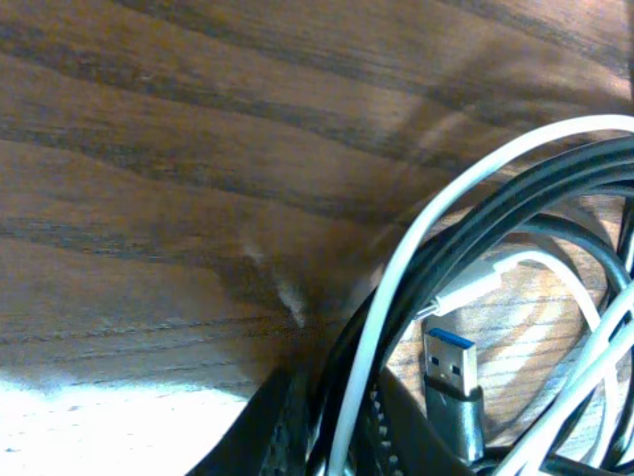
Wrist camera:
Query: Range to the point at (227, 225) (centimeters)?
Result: 7.6
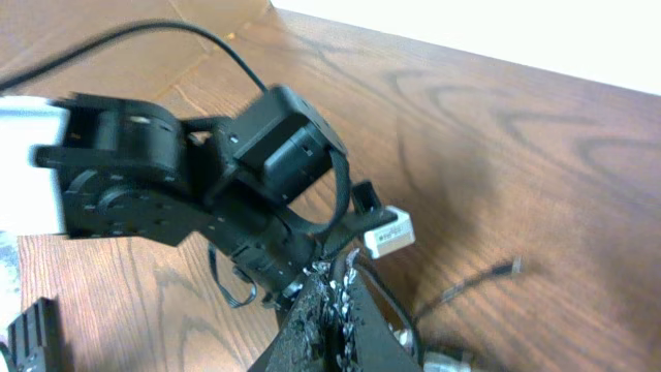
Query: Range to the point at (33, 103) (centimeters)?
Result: 18.2
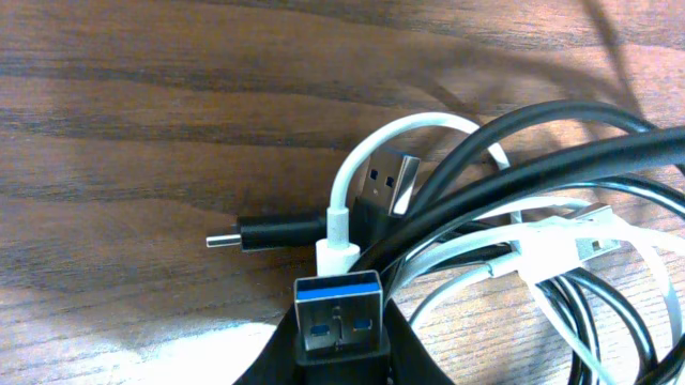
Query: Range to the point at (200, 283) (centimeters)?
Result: 8.6
